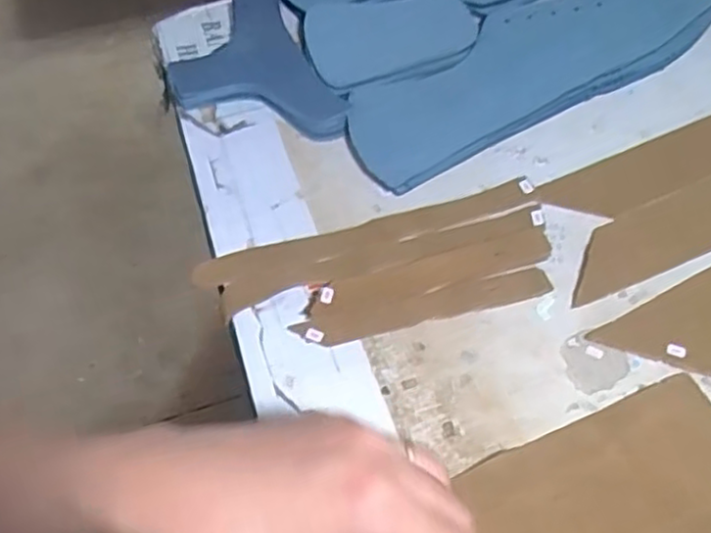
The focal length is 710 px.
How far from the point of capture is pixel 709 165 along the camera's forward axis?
0.405m

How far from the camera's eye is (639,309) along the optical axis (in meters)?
0.357

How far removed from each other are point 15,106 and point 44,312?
1.769ft

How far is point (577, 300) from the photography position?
0.361 m

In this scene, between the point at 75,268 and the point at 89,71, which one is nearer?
the point at 75,268

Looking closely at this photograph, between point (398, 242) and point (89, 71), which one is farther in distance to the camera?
point (89, 71)

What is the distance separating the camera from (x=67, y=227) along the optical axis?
4.898ft

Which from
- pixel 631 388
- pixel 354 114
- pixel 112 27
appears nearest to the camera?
pixel 631 388

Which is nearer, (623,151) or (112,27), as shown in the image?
(623,151)

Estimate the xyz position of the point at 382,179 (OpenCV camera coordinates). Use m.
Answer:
(0.015, -0.050, 0.404)

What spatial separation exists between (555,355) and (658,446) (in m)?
0.060

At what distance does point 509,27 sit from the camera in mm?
465

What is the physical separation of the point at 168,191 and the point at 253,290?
3.906 feet

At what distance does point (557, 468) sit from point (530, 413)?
2.8cm

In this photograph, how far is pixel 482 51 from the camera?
1.489ft

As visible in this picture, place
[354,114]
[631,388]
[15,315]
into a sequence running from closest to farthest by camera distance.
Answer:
1. [631,388]
2. [354,114]
3. [15,315]

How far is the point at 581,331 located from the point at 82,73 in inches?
71.46

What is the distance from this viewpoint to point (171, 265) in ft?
4.773

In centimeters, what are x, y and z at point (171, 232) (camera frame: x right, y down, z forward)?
(-38.3, -7.1, 147.6)

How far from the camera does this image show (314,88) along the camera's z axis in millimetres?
441

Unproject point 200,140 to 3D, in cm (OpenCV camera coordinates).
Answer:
(-9.5, -7.7, 43.2)

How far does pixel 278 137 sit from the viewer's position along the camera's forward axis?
0.433 meters

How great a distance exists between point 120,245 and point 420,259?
1220 millimetres
